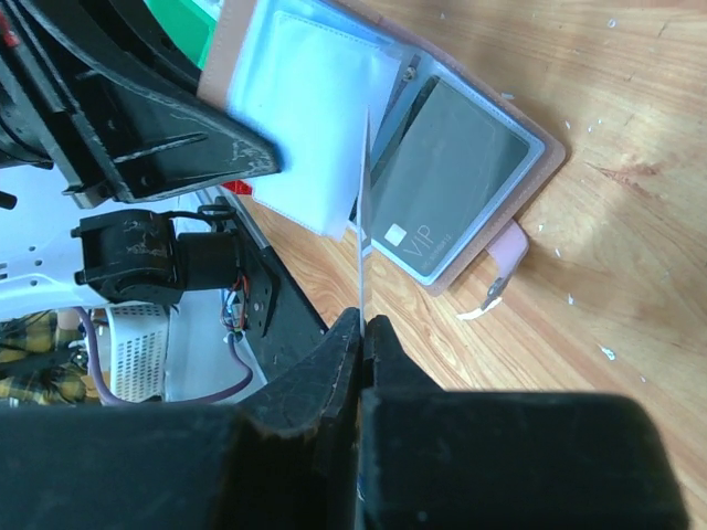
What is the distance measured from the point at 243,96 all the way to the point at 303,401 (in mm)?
153

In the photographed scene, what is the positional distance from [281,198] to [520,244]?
11.9cm

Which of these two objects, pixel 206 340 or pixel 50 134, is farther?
pixel 206 340

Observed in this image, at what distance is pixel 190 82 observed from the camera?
0.228 metres

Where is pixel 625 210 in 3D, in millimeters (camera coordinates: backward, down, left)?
(-176, -21, -105)

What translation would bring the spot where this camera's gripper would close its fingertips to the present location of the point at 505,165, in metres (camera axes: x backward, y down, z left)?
(-0.058, -0.062, -0.064)

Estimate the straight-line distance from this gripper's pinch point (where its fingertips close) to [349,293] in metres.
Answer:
0.205

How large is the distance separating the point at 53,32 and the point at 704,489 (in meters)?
0.304

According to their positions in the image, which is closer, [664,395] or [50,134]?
[664,395]

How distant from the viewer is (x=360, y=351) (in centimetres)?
11.2

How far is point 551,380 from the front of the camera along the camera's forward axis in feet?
0.681

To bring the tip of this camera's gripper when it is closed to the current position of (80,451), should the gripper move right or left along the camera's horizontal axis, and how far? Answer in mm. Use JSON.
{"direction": "left", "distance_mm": 23}

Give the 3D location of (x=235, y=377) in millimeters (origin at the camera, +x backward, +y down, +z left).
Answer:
(-585, 136, 141)

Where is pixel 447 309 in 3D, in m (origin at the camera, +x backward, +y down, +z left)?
(-0.264, 0.025, -0.054)

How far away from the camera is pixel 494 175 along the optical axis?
21.1 centimetres

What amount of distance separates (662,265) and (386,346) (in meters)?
0.119

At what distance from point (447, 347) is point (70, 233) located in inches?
14.64

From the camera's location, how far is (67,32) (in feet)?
0.664

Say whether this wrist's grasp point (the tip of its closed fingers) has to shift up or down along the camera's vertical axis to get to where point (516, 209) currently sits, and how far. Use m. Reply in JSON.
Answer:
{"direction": "up", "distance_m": 0.043}

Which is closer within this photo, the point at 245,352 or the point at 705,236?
the point at 705,236

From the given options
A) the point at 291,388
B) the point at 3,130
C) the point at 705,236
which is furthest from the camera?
the point at 3,130

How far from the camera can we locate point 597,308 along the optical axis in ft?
0.616

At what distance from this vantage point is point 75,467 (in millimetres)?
32

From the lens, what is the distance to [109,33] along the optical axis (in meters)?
0.226

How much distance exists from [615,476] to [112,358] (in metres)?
0.935

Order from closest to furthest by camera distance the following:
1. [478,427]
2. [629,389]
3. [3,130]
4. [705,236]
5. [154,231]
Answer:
[478,427] → [705,236] → [629,389] → [3,130] → [154,231]

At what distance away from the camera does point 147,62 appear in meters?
0.228
